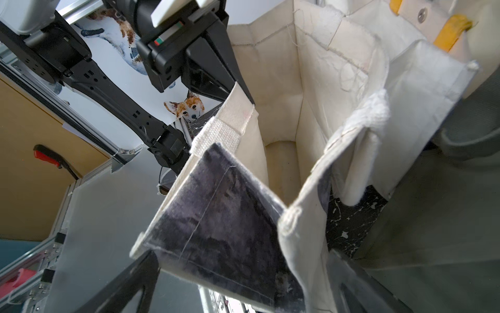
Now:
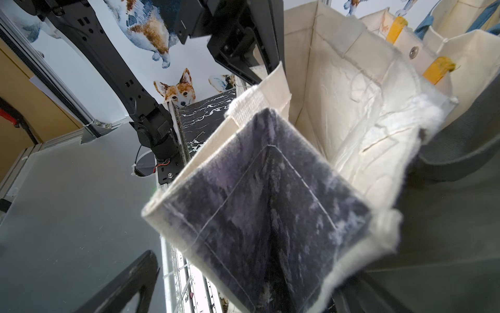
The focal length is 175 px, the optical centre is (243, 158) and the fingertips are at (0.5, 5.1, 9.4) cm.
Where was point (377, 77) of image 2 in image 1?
[363, 65]
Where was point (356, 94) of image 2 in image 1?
[347, 84]
